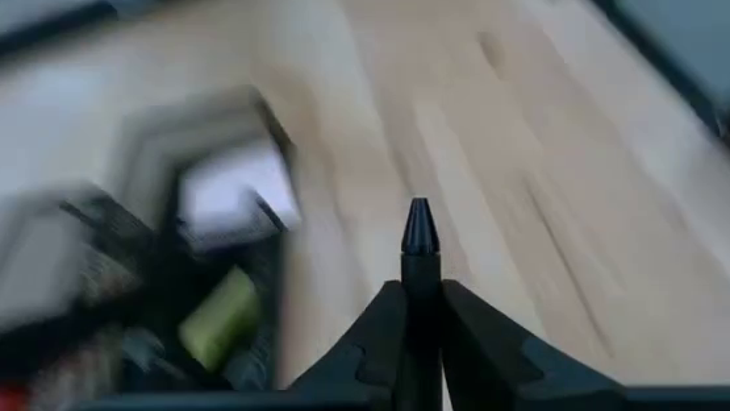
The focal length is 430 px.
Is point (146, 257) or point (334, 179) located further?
point (334, 179)

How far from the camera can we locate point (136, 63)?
1.434ft

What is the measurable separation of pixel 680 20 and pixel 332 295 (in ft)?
0.995

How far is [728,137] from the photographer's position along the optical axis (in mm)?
226

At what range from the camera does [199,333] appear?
218 millimetres

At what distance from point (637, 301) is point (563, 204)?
0.208 feet

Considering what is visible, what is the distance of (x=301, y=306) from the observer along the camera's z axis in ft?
0.811

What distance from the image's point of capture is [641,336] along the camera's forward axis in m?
0.193

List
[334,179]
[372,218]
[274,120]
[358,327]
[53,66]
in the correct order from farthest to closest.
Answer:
[53,66]
[274,120]
[334,179]
[372,218]
[358,327]

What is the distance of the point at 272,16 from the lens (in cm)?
41.9

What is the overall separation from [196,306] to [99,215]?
0.215 feet

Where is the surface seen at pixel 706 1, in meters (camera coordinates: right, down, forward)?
(0.244, -0.145, 0.298)

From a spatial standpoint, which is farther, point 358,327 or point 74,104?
point 74,104

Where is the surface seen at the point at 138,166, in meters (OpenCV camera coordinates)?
(-0.172, -0.029, 0.329)

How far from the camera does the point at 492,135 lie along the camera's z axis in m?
0.278

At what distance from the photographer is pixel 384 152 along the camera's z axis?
0.293m

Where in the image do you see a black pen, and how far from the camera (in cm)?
[418, 243], 9.5 cm

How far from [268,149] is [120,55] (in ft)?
0.853
